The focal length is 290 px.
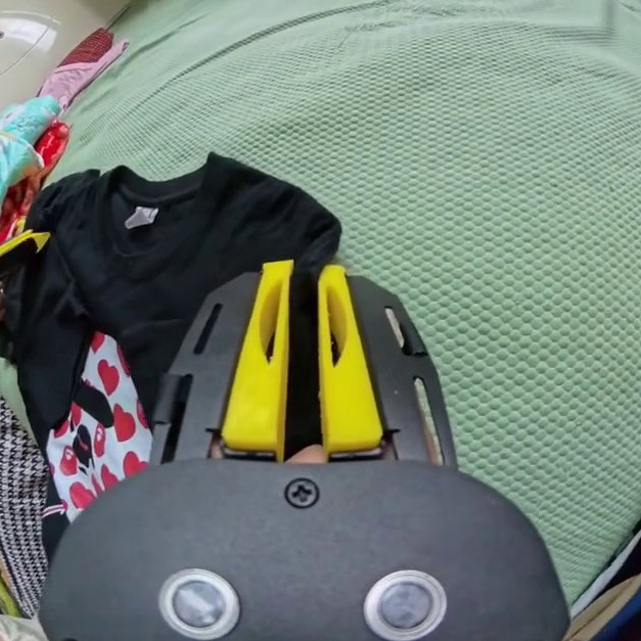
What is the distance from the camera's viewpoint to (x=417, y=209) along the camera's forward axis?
17.5 centimetres

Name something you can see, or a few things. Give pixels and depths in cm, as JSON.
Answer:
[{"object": "shirt", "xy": [167, 260], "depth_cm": 23.7}]

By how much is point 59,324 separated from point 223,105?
343mm

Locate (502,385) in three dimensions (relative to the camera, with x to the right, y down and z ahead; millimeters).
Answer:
(106, 42, 148)

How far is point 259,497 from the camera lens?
0.050m

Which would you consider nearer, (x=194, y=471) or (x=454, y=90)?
(x=194, y=471)

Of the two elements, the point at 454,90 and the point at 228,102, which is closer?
the point at 454,90

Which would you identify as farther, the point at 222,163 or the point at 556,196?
the point at 222,163

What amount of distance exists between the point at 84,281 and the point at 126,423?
167 mm

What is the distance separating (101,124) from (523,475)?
0.749m

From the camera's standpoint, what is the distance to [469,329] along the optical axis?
6.21 inches

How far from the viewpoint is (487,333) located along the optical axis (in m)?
0.154

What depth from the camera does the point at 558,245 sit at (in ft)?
0.466

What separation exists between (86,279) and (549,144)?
0.468 m

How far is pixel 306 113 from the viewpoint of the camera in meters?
0.212

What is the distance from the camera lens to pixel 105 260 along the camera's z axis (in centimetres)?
26.2

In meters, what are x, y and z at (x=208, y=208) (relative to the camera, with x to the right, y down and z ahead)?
(-0.101, -0.098, 0.228)

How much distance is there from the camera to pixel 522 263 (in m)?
0.150
